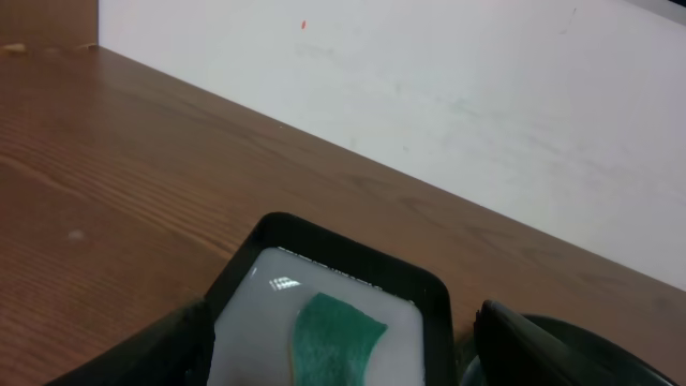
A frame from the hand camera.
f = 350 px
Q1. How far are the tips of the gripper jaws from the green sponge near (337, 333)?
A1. 0.170 m

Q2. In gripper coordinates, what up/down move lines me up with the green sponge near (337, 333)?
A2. 0.129 m down

